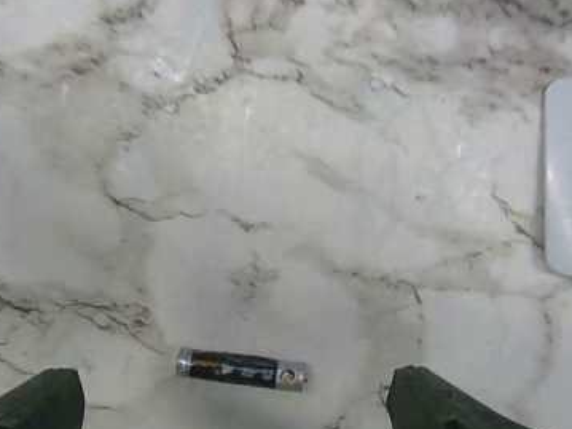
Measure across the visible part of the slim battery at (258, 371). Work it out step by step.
Physical size ≈ 4.3 cm
Endpoints: (177, 362), (306, 377)
Size in the image = √((306 - 177)² + (377 - 362)²) = 130 px
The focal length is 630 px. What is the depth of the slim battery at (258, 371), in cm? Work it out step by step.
Distance = focal length × physical size / size in the image = 630 × 4.3 / 130 = 20.8 cm
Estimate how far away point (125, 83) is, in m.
0.203
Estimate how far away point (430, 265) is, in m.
0.202
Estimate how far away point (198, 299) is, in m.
0.210
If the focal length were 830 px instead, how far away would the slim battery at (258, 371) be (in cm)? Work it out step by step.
Distance = focal length × physical size / size in the image = 830 × 4.3 / 130 = 27.5 cm
